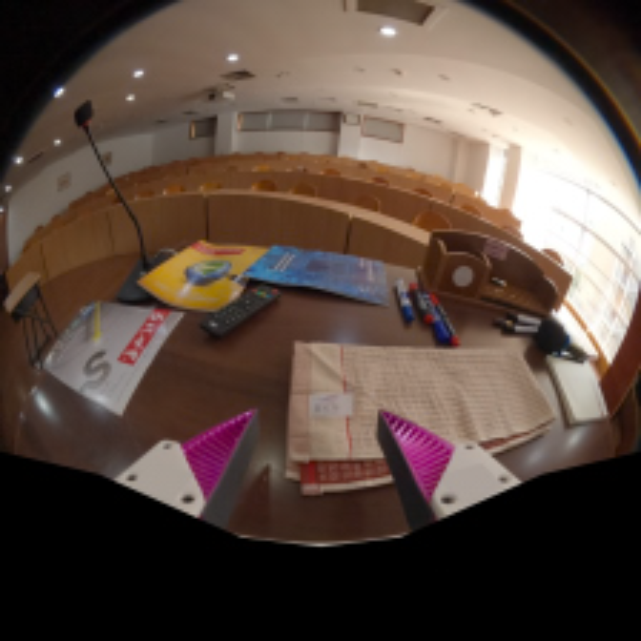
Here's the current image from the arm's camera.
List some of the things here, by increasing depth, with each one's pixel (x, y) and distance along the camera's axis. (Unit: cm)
black remote control: [221, 321]; 34.1 cm
black gooseneck microphone: [130, 293]; 38.0 cm
marker pen: [424, 307]; 42.9 cm
wooden desk organizer: [462, 264]; 45.5 cm
yellow booklet: [204, 276]; 46.6 cm
marker pen: [402, 293]; 46.8 cm
blue booklet: [364, 279]; 51.4 cm
wooden chair: [430, 221]; 220.7 cm
wooden chair: [367, 201]; 228.5 cm
wooden chair: [304, 190]; 265.6 cm
wooden chair: [207, 187]; 309.7 cm

